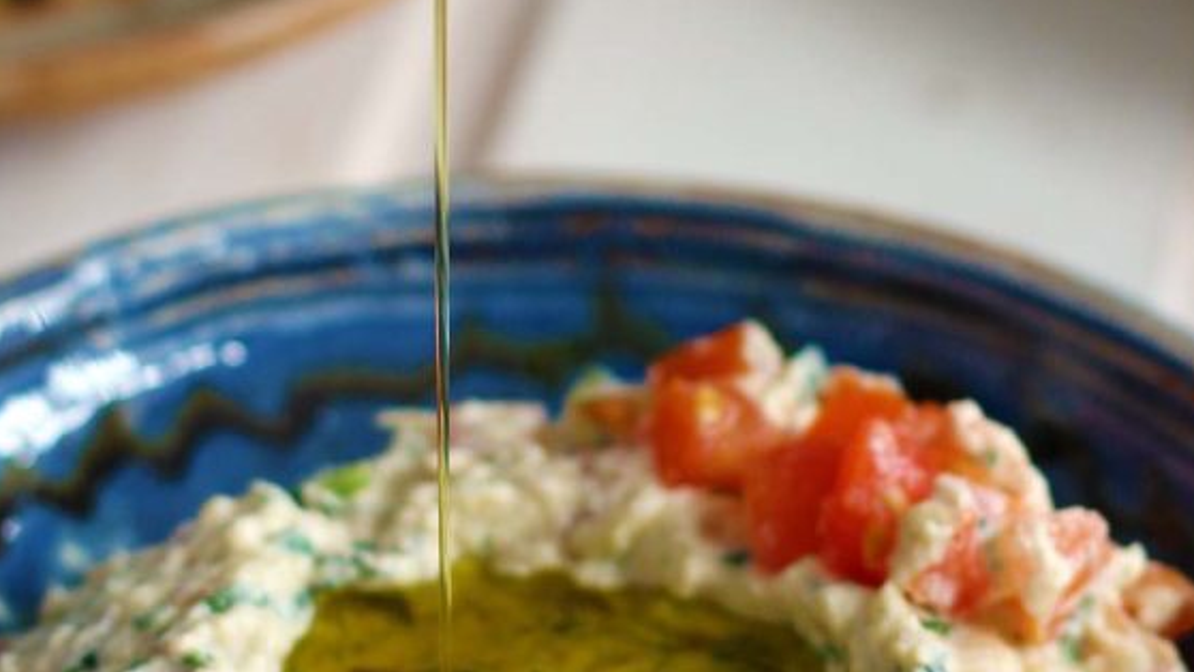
The length of the red tomato piece at pixel <882, 486> is what? Use mm. Number only. 22
Grasp planning: width of the diced tomato at pixel <1015, 570>? Use mm. Number only. 18
Quick check: how far is the red tomato piece at pixel <882, 486> from the diced tomato at pixel <1015, 570>? Use mm. Number only. 20
